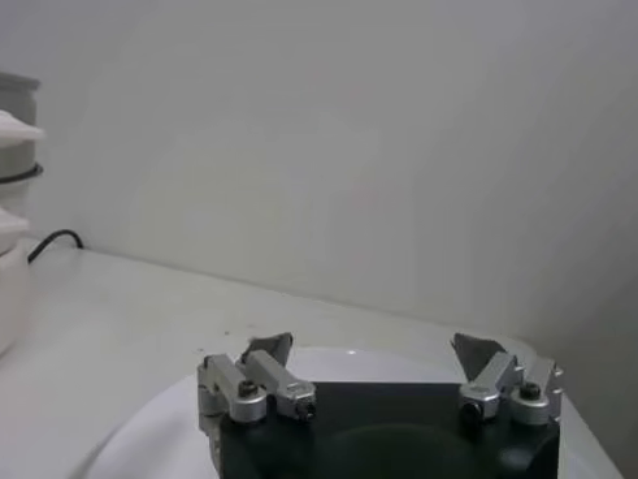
what is distance of the point at [124, 346] to the camera
No need to be exact. Write numbers in words.
=> Forty centimetres
Using depth, how far is the point at [133, 126] from the point at [413, 51]? No need to be exact. Write numbers in words.
=> Thirty-eight centimetres
For this image, determine the depth of the point at [173, 331]. No need to be exact. Write numbers in words.
=> Forty-four centimetres
How much further from the lens than the point at [13, 448] is the point at [133, 126]? No need to be exact. Write numbers in words.
=> Thirty-two centimetres
What distance is the point at [564, 113] from the camera at? No need to be exact. Write numbers in words.
=> Forty-eight centimetres
What depth would a depth sensor at the camera report for the point at [413, 51]? No need to be exact. Write numbers in words.
=> Fifty centimetres
Let me know the depth of the point at [202, 51]. No need to be exact. Write numbers in words.
=> Fifty-six centimetres
